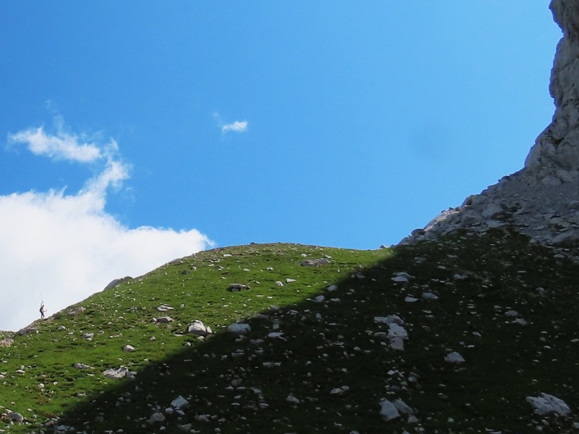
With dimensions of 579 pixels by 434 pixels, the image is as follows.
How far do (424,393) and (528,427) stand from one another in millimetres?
4536

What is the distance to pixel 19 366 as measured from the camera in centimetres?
3095

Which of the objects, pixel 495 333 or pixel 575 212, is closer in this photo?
pixel 495 333

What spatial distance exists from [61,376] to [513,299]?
1156 inches

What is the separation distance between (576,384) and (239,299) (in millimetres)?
20708

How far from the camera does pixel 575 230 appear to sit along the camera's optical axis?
55.9m

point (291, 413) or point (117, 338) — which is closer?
point (291, 413)

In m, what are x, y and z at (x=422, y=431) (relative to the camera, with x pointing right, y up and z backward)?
(5.33, -8.77, -25.66)

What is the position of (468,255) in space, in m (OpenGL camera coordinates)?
(13.95, -3.18, -51.59)

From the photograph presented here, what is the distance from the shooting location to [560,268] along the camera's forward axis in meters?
49.5

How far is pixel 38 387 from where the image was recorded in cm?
2794

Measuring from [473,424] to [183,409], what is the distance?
1224cm

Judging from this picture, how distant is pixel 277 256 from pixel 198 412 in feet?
104

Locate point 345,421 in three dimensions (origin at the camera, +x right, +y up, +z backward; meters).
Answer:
(2.30, -8.64, -26.16)

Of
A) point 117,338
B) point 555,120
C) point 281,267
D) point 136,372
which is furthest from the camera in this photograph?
point 555,120

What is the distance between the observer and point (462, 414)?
2757 centimetres

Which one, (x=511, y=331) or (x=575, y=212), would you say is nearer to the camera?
(x=511, y=331)

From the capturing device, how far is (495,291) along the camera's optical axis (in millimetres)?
44143

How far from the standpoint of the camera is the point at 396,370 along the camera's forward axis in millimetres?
31371

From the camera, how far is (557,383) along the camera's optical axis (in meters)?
31.6

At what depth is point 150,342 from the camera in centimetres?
3489

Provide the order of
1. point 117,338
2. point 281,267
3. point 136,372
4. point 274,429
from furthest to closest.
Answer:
1. point 281,267
2. point 117,338
3. point 136,372
4. point 274,429

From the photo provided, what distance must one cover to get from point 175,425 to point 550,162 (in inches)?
2221
